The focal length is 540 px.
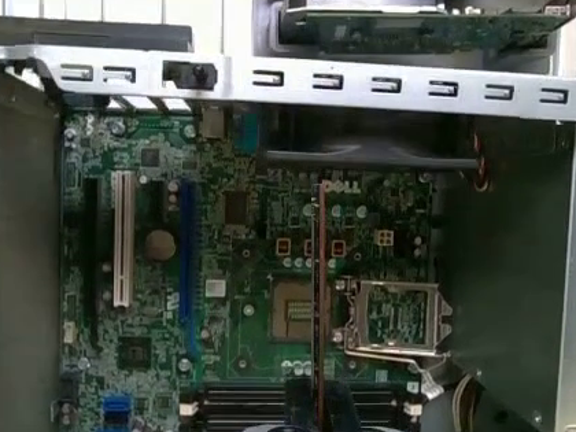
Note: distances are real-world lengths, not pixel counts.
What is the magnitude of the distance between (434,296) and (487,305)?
0.168 feet

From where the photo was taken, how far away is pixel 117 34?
0.221 meters

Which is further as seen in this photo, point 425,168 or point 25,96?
point 25,96

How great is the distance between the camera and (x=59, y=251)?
0.350 meters

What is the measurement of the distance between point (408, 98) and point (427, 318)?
0.191 metres

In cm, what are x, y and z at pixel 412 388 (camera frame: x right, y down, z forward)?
(8.6, 12.0, 37.2)

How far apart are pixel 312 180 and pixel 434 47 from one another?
0.114m

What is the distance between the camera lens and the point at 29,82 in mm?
274

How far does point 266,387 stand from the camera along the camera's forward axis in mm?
362

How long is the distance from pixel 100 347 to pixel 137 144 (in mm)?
133

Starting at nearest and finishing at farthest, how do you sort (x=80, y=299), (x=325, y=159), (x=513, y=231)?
(x=325, y=159) < (x=513, y=231) < (x=80, y=299)

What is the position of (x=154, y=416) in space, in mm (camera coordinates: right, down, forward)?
(-90, 135, 360)

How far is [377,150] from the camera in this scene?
220 mm

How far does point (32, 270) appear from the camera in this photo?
310mm

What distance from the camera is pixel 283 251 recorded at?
1.170ft

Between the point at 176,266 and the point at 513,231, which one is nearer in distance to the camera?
the point at 513,231

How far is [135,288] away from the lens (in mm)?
354
